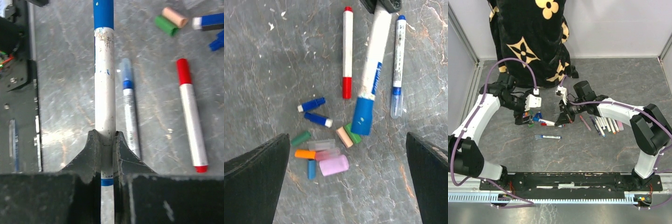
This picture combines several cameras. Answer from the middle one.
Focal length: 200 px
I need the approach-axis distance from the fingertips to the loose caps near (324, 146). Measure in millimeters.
69 millimeters

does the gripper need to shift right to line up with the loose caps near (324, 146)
No

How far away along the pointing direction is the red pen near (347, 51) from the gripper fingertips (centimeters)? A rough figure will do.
16 centimeters

